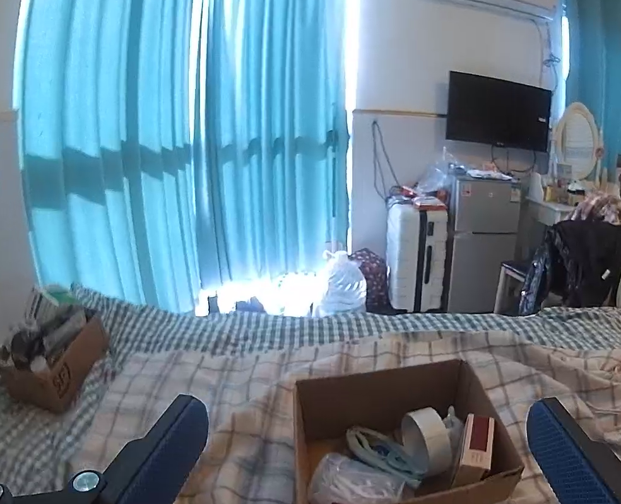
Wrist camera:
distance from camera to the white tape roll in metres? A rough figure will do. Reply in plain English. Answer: Roughly 0.4 metres.
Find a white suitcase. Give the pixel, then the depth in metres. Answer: [416, 260], 2.0 metres
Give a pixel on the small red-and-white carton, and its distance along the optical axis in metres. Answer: [476, 450], 0.3 metres
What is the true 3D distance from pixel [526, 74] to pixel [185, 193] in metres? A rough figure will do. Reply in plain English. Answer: I'd say 2.2 metres.
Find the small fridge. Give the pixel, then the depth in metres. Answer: [481, 241], 2.0 metres
